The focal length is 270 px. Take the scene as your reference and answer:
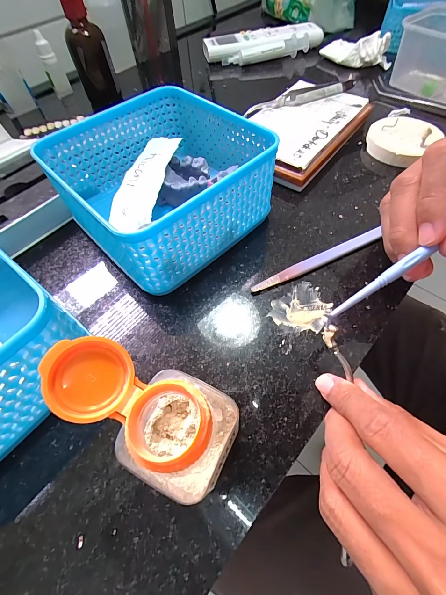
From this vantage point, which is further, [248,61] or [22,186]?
[248,61]

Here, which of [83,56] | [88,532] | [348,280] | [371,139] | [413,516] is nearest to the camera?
[413,516]

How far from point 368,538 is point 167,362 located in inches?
4.88

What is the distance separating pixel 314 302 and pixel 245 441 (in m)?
0.10

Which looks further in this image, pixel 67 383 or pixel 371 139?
pixel 371 139

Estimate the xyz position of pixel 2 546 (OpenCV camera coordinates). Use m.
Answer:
(-0.104, 0.116, 0.129)

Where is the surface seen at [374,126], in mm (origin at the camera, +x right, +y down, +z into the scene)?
(154, -173, 280)

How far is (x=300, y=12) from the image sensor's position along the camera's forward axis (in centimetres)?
48.0

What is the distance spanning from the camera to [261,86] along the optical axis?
0.43 metres

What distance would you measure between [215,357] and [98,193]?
0.18 m

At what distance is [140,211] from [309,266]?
0.13 meters

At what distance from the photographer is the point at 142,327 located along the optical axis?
0.19m

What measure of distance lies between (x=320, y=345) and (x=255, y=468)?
0.08 m

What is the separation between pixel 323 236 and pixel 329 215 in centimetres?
2.6

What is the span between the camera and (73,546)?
12.8 cm

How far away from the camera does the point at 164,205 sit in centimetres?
23.4

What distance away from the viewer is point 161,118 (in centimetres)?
24.6

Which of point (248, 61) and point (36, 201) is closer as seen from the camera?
point (36, 201)

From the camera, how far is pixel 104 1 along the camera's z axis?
37.6cm

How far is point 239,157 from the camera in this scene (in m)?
0.23

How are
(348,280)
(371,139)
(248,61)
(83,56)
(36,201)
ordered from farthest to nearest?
(248,61), (83,56), (371,139), (36,201), (348,280)

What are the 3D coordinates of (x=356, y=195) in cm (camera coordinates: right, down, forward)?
(12.0, -9.2, 24.6)

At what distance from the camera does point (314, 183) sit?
257 mm
